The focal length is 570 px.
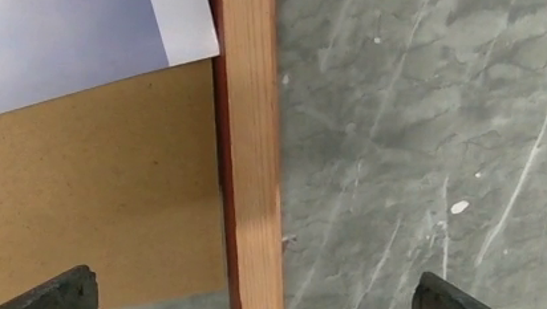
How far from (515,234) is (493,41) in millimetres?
89

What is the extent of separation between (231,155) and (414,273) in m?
0.103

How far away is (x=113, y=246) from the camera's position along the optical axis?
0.637 ft

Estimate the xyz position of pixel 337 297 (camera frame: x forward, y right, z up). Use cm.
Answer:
(23.4, 2.7, -6.0)

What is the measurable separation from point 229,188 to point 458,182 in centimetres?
9.9

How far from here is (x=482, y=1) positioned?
0.716ft

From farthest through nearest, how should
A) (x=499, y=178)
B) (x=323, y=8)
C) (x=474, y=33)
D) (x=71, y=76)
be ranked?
(x=499, y=178) > (x=474, y=33) > (x=323, y=8) > (x=71, y=76)

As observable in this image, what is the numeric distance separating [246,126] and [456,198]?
0.336ft

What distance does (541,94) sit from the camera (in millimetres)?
239

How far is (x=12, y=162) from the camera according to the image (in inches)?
6.91

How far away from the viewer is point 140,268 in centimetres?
20.0

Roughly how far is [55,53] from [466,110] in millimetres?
153

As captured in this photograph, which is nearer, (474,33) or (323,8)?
(323,8)

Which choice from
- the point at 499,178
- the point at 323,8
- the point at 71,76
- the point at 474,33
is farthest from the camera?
the point at 499,178

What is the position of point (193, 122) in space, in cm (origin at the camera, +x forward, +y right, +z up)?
(19.1, -2.6, 1.0)

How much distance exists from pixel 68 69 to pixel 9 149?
0.099 ft

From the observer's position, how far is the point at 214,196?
0.201 m

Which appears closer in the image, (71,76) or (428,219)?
(71,76)

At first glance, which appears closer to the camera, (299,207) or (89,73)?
(89,73)

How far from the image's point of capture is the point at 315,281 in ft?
0.749

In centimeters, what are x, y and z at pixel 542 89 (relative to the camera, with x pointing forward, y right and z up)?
(23.8, 11.1, 2.6)

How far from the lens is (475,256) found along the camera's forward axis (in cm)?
25.2

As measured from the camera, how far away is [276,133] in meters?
0.200
